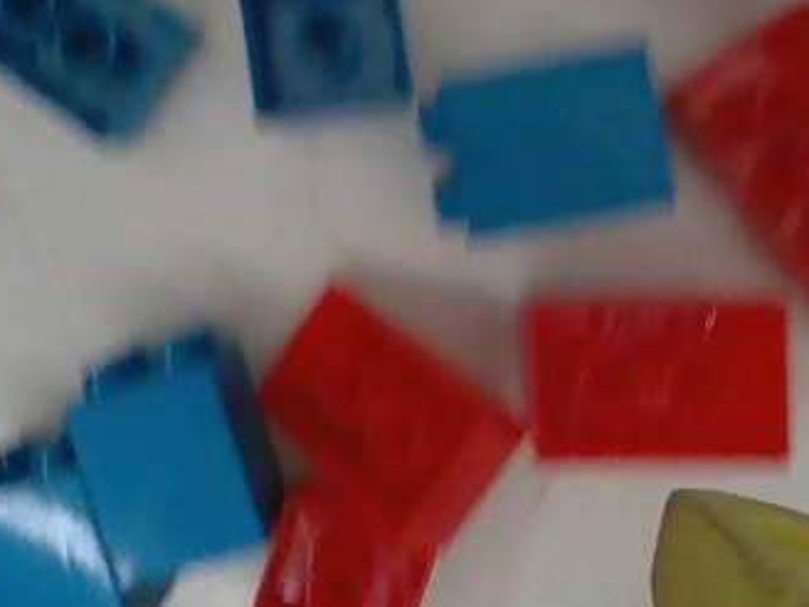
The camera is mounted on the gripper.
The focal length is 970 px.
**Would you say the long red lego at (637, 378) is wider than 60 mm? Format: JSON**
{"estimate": false}

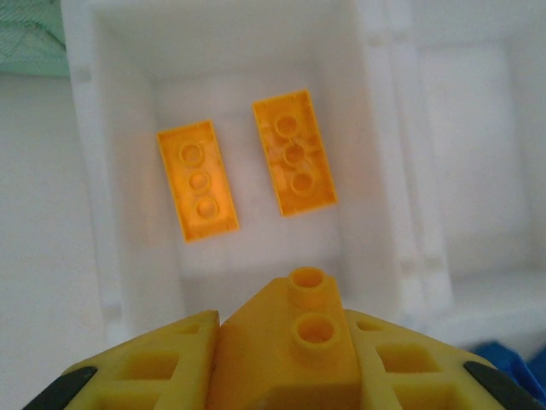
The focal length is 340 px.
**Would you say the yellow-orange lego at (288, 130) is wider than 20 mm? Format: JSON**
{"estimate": true}

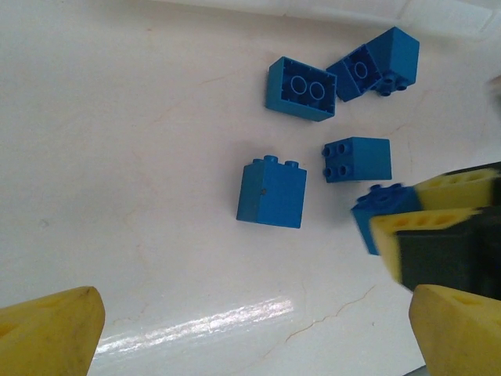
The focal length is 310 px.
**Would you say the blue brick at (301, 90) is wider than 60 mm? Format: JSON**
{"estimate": false}

